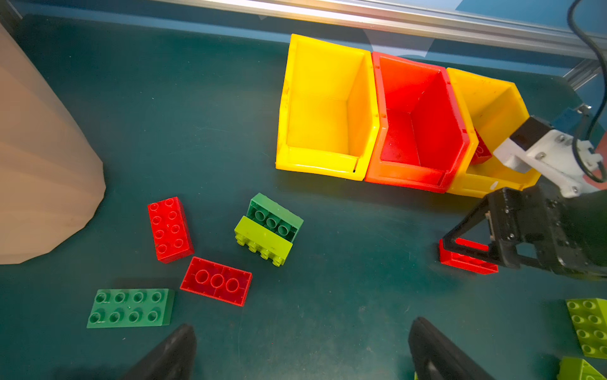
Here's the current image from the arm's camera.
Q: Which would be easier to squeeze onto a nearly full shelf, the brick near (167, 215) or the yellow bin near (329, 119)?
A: the brick
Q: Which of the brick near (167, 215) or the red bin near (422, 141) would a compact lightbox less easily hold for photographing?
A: the red bin
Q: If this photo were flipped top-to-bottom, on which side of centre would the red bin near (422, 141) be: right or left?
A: right
